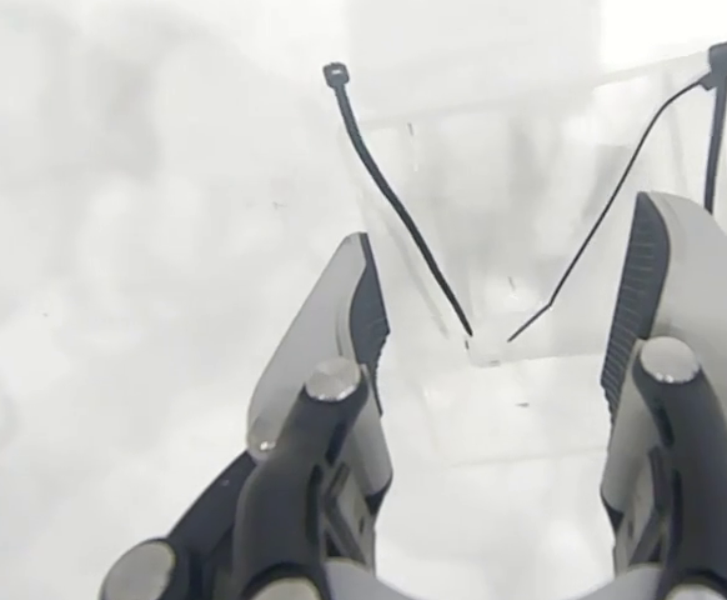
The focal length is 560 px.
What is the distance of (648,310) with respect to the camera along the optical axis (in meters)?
0.086

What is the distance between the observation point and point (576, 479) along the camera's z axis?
0.194 m

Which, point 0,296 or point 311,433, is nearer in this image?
point 311,433

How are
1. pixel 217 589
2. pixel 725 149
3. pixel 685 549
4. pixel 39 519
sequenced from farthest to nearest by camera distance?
pixel 39 519 → pixel 725 149 → pixel 217 589 → pixel 685 549

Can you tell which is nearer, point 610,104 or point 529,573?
point 610,104

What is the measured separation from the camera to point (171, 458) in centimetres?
24.6

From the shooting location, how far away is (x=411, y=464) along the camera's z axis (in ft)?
0.699

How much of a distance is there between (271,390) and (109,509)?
20.0cm

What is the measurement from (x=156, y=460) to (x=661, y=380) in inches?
8.48

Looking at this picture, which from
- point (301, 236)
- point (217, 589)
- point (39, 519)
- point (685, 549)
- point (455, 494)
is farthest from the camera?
point (39, 519)

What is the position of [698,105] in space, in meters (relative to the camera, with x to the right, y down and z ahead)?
(0.091, -0.053, 0.130)

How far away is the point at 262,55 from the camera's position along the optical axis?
16.4 cm

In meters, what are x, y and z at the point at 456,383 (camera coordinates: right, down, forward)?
(0.034, 0.028, 0.192)

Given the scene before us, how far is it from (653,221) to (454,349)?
99mm

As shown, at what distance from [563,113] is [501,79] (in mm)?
20

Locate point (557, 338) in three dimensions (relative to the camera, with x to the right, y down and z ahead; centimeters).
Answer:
(6.3, 1.2, 17.3)

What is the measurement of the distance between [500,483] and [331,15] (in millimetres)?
166

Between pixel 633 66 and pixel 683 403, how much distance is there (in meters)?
0.102

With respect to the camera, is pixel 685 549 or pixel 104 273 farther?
pixel 104 273

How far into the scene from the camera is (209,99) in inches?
6.91

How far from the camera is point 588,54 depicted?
0.134 m

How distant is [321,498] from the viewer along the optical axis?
0.079 m

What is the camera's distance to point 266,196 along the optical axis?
0.604 feet
